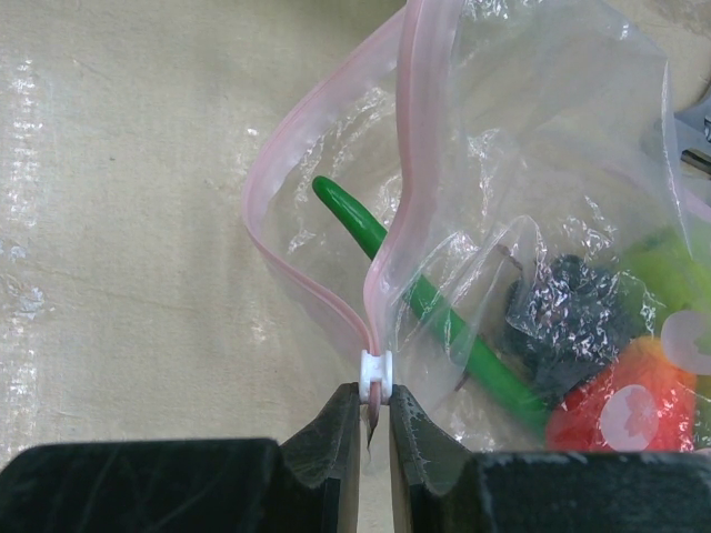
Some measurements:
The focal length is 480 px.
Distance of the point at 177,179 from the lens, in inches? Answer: 8.7 inches
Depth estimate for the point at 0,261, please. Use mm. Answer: 198 millimetres
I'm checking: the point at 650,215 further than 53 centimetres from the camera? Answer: no
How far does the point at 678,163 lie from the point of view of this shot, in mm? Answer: 294 millimetres
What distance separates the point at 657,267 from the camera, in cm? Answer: 23.7 centimetres
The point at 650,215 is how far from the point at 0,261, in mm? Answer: 313 millimetres
